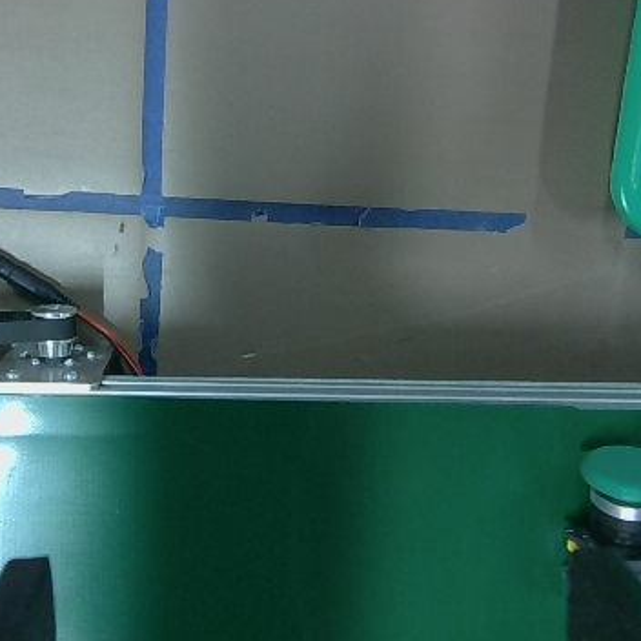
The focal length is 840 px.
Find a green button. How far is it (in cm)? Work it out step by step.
Position in the image: (636, 476)
Endpoints: (631, 447), (631, 503)
Apparent span = 503 - 447 = 56 px
True span: about 2.5 cm
Depth = focal length * true span / apparent span = 840 * 2.5 / 56 = 37.5 cm
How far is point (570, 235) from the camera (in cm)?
42.5
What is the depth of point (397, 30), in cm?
40.4
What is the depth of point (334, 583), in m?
0.368
